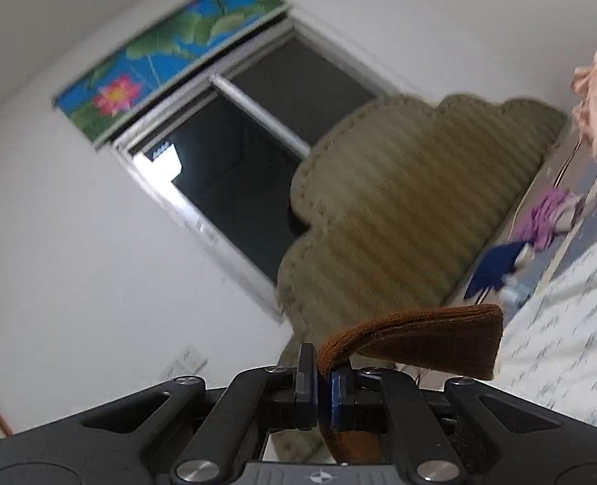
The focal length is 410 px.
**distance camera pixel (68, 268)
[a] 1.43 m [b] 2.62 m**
a

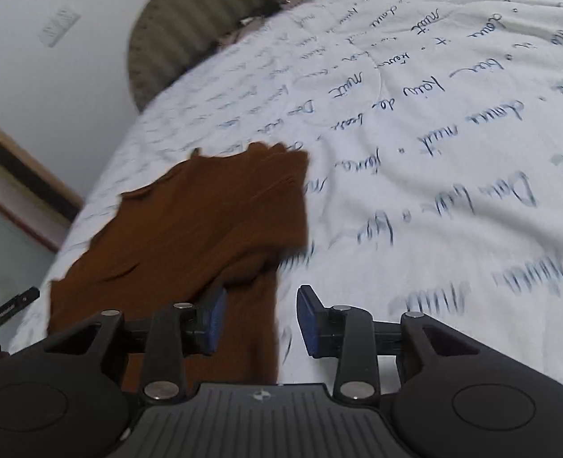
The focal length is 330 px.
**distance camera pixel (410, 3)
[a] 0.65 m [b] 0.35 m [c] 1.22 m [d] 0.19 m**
b

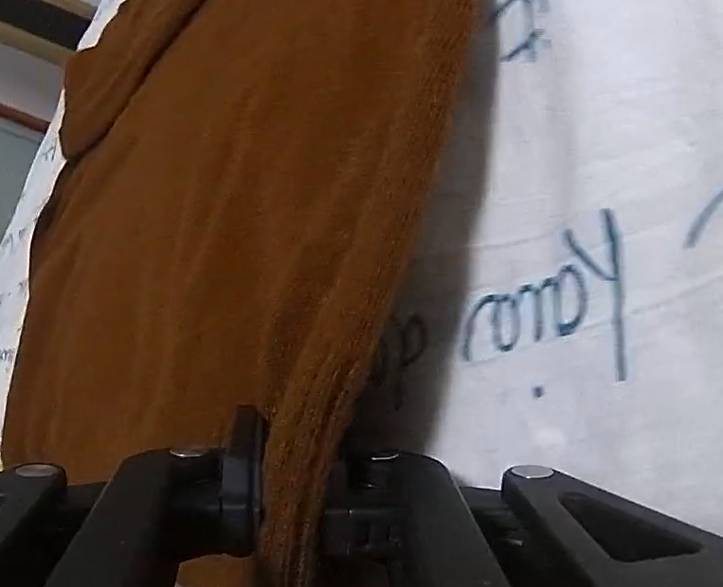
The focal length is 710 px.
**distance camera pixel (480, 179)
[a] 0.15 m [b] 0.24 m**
a

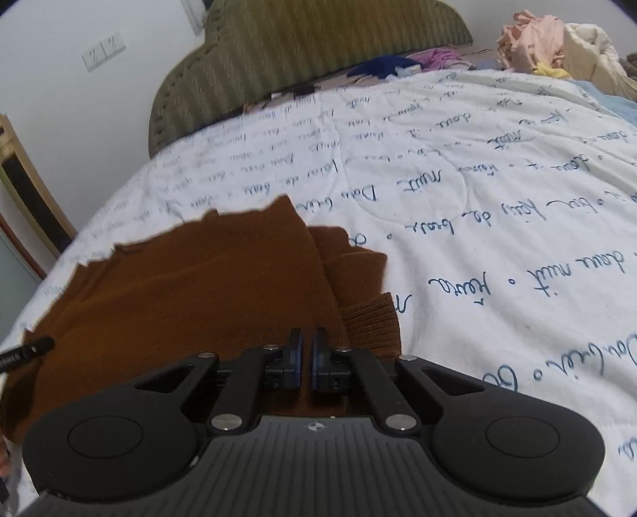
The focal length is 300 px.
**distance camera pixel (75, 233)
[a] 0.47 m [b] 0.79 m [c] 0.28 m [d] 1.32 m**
b

